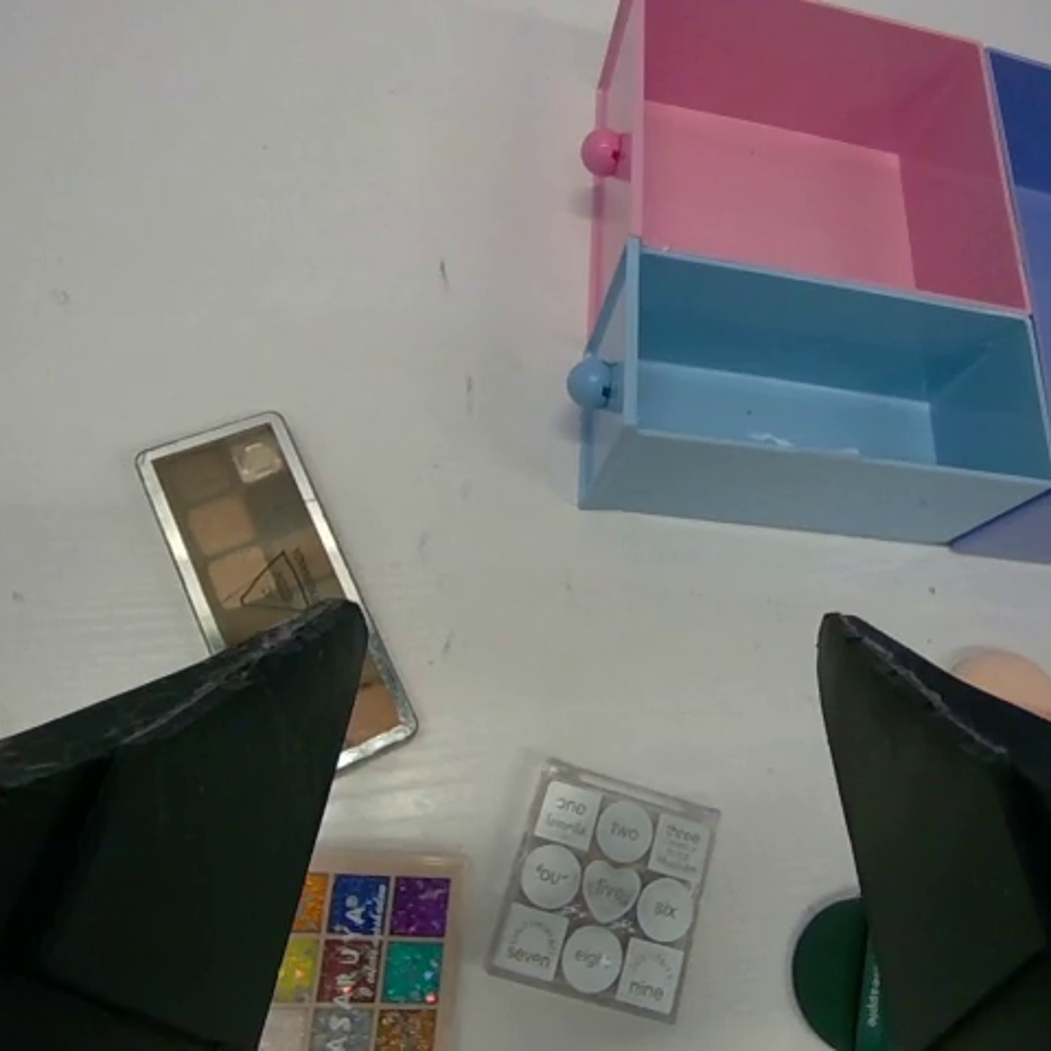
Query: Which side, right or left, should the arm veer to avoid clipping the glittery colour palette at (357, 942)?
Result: right
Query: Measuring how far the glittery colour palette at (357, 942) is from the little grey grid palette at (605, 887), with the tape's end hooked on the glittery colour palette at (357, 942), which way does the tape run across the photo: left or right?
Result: right
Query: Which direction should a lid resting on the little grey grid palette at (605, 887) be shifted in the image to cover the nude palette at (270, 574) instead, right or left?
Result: left
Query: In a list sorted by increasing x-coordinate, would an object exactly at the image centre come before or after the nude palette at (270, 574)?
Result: after
